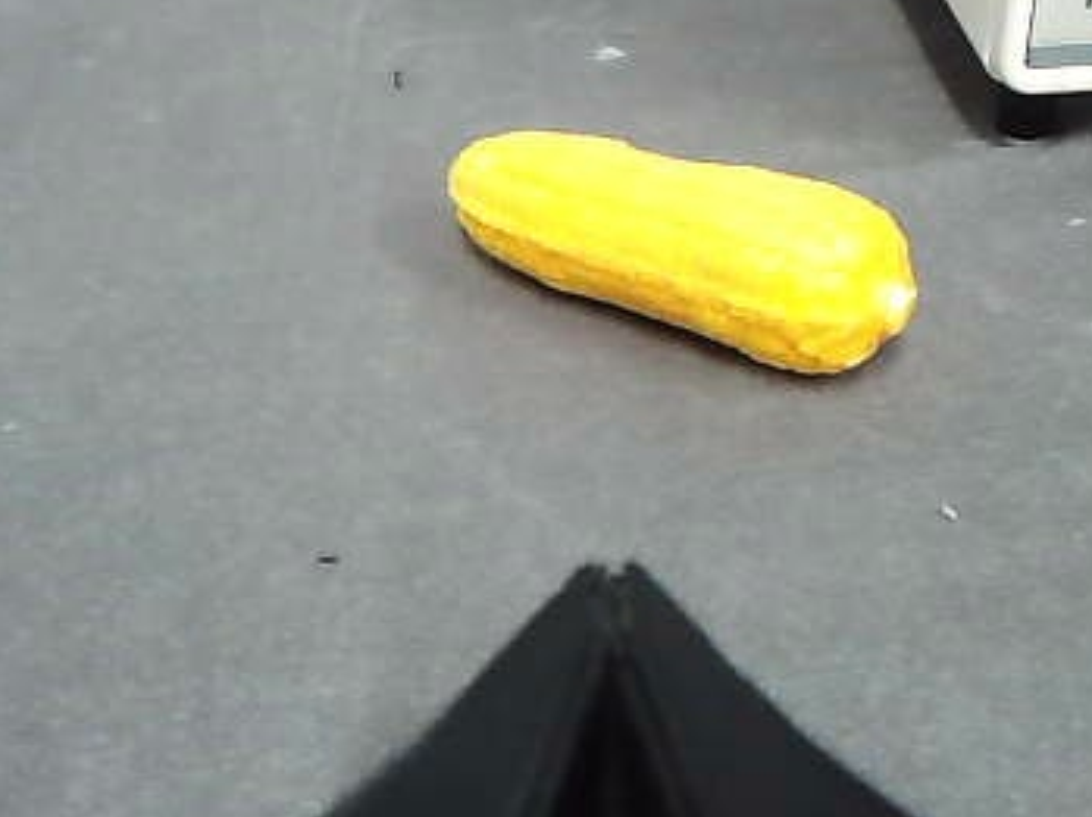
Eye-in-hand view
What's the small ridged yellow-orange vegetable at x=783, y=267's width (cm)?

Approx. 4.0 centimetres

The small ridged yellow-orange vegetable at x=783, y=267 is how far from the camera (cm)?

Approx. 32.7 centimetres

